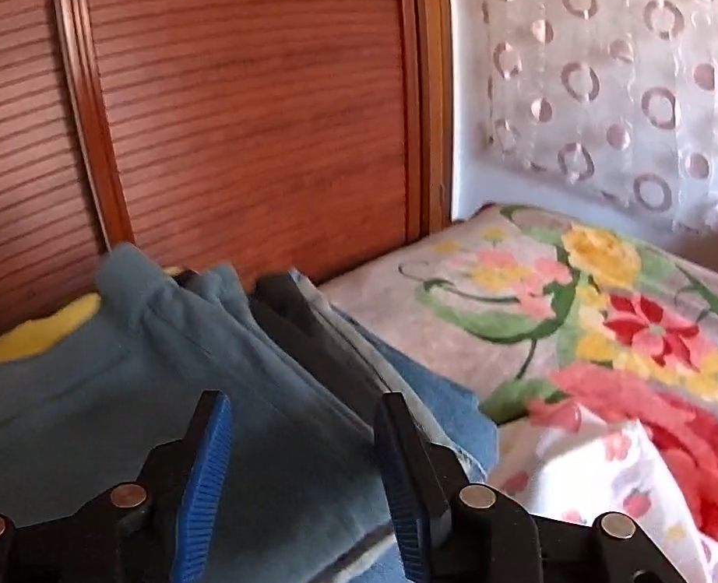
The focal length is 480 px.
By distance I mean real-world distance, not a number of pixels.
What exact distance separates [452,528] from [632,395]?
56.9 cm

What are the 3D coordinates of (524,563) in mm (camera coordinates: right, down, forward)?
(26, 41, 65)

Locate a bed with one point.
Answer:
(656, 377)

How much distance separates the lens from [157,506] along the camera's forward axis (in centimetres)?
7.5

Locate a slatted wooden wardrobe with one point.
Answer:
[228,26]

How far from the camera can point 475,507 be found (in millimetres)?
78

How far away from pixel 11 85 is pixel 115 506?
57.6 cm

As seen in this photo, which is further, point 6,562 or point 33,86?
point 33,86

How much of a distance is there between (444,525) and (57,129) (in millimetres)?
610

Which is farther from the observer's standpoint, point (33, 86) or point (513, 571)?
point (33, 86)

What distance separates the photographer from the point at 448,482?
0.089 metres

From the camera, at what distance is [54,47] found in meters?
0.456

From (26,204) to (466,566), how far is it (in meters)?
0.613

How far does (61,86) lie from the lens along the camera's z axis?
0.481 m

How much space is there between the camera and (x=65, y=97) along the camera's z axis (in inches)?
19.31

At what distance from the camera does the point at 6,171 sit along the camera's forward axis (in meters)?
0.464

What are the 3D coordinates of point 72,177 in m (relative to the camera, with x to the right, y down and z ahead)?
(-0.352, -0.145, 0.533)

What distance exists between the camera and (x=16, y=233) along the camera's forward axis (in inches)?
19.56
